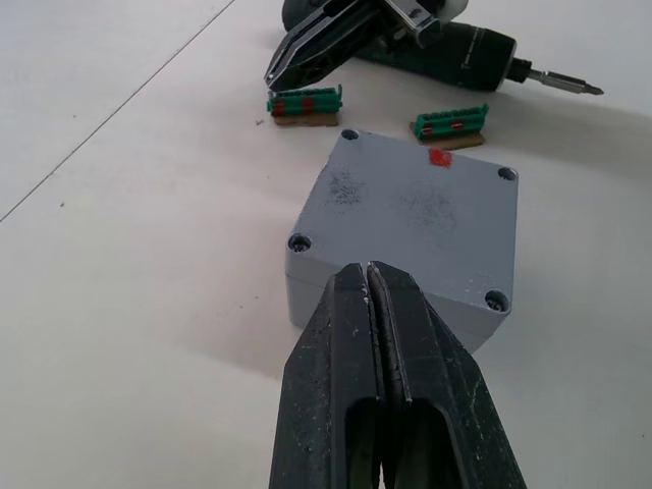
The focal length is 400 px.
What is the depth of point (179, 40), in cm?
28.6
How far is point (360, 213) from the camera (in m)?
0.14
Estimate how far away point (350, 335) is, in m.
0.07
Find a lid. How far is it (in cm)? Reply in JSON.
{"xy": [417, 215], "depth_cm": 13.6}
